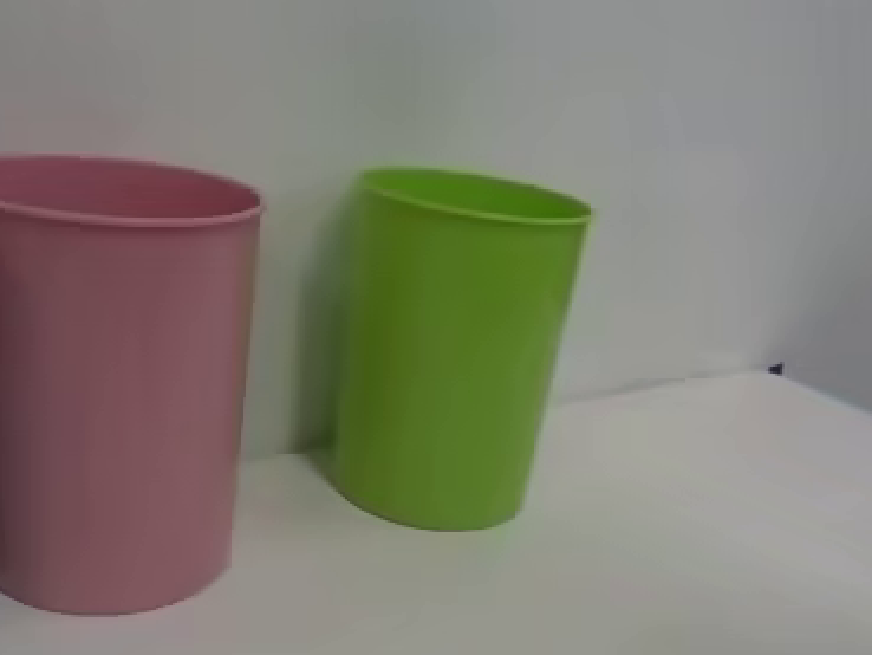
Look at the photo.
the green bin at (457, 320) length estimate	26.4 centimetres
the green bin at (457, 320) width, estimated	14.2 centimetres
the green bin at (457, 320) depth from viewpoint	58.9 centimetres
